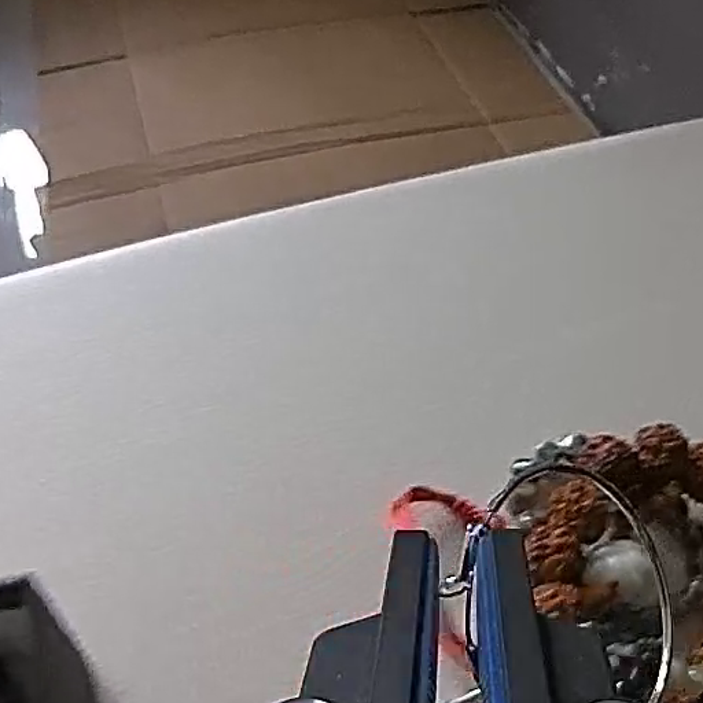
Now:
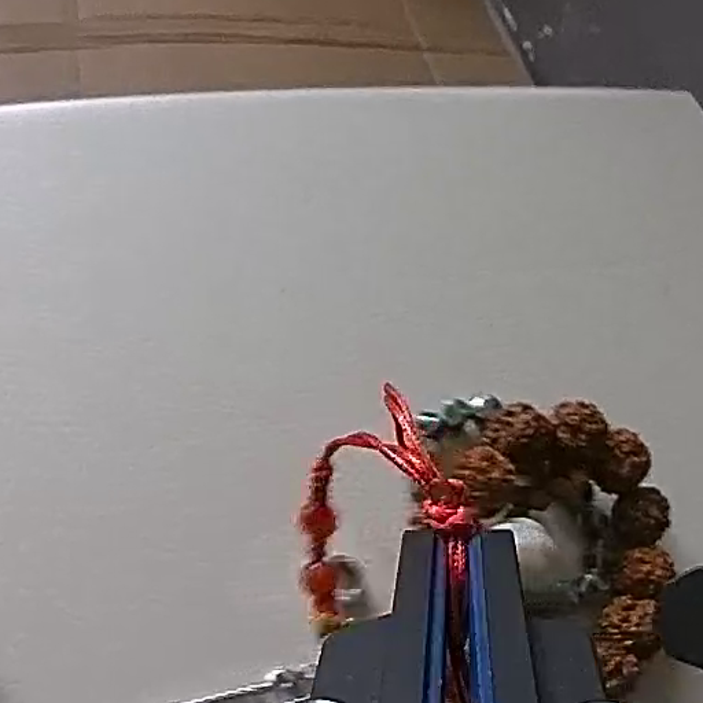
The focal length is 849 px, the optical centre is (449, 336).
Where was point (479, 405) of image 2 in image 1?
[568, 444]
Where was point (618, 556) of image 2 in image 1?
out of view
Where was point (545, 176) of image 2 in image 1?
[600, 224]
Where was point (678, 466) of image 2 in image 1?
out of view
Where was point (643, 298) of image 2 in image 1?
out of view
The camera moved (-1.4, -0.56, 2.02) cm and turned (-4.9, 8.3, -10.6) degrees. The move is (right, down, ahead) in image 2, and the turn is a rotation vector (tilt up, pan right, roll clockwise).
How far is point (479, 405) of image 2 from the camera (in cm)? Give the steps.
In image 1: (568, 444)
Lens distortion: small
Without the rotation = (568, 444) rotated by (4.9, -8.3, 10.6) degrees = (430, 379)
Shift in x = 430 - 479 = -49 px
Pixels from centre = 430 - 449 = -19 px
Depth = (focal length × move right - pixels from centre × move ahead) / shift = (849 × (-1.4) - (-19) × 2.02) / (-49) = (-1188.6 - (-38.38)) / (-49) = -1150.22 / (-49) = 23.5 cm
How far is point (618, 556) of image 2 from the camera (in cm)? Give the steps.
In image 1: out of view, so can't triangulate
Depth by eye ≈ 23.1 cm
